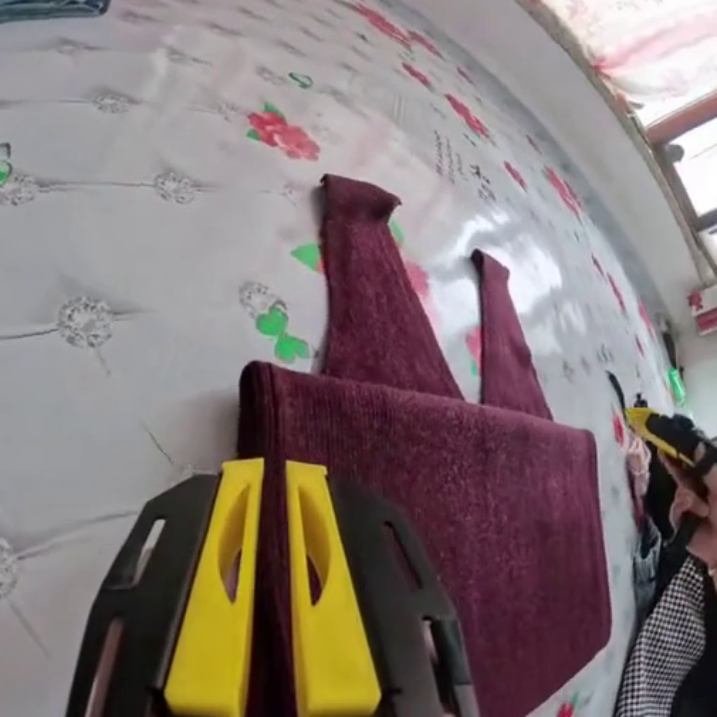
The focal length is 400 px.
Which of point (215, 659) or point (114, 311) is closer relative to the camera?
point (215, 659)

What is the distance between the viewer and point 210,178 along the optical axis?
0.27 meters

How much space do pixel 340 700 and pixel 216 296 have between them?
8.72 inches

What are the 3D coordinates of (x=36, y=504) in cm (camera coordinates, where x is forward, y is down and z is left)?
(12.6, 5.6, 13.8)

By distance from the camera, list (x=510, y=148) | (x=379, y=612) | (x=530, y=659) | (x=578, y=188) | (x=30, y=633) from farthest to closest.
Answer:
1. (x=578, y=188)
2. (x=510, y=148)
3. (x=530, y=659)
4. (x=30, y=633)
5. (x=379, y=612)

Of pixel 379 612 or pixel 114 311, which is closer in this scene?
pixel 379 612

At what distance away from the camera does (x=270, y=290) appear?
0.26 m

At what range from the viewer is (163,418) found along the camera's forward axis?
0.18 meters

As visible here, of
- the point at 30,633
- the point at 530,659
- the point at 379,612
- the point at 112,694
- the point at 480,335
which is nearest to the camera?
the point at 112,694

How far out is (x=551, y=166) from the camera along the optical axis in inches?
48.12

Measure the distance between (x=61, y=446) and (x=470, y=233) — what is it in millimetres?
496

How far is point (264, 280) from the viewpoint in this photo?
10.25 inches

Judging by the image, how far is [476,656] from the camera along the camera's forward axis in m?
0.21

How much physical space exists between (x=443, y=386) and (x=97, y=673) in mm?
306

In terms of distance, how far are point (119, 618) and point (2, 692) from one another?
131 mm

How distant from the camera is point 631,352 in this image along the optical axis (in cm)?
96.7

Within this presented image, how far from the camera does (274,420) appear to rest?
19.4 centimetres

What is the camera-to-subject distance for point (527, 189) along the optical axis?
836 millimetres

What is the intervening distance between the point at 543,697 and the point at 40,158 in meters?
0.56

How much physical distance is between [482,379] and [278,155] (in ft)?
0.89

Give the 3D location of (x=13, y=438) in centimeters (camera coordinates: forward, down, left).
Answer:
(13.1, 2.6, 15.2)

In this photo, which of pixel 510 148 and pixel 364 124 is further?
pixel 510 148

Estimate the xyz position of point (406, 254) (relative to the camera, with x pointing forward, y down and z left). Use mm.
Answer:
(383, -99, -47)
